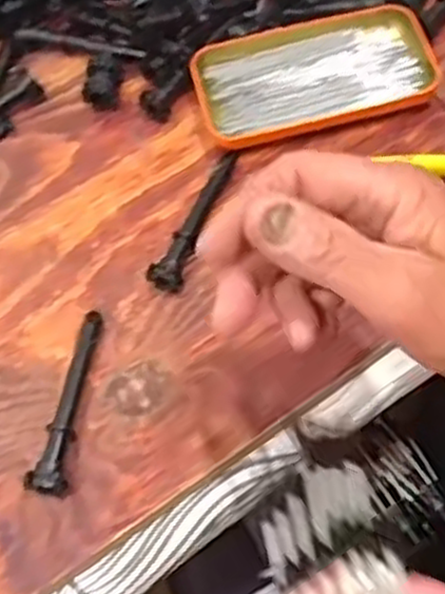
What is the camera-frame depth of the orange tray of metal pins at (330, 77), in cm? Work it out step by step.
Opposite edges: (198, 104), (430, 46)
Real size parallel to the image plane ≈ 15.1 cm
Size in the image = sqrt((430 - 198)^2 + (104 - 46)^2) = 239 px
Focal length ≈ 800 px
Distance = focal length * real size / size in the image = 800 * 15.1 / 239 = 50.5 cm
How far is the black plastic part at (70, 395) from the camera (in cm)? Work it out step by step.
Opposite edges: (101, 314), (35, 491)
Real size parallel to the image plane ≈ 9.6 cm
Size in the image = sqrt((101 - 35)^2 + (491 - 314)^2) = 189 px
Distance = focal length * real size / size in the image = 800 * 9.6 / 189 = 40.6 cm
